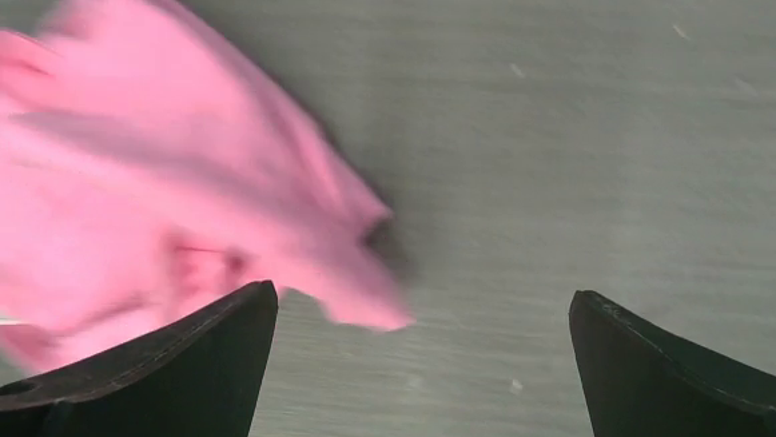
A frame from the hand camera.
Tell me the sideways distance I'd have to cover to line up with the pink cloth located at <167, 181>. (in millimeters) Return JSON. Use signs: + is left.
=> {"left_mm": 134}
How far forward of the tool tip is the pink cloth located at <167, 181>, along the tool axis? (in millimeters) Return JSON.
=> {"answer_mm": 115}
